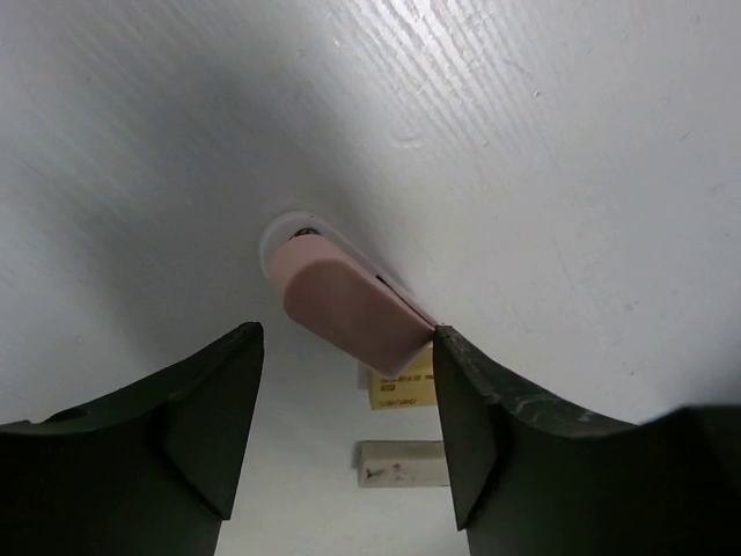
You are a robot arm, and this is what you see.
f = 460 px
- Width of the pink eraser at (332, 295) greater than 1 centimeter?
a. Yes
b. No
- a
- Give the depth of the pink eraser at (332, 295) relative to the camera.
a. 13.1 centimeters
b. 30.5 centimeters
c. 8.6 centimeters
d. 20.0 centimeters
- a
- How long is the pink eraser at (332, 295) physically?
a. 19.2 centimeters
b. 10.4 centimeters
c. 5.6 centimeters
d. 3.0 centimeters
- c
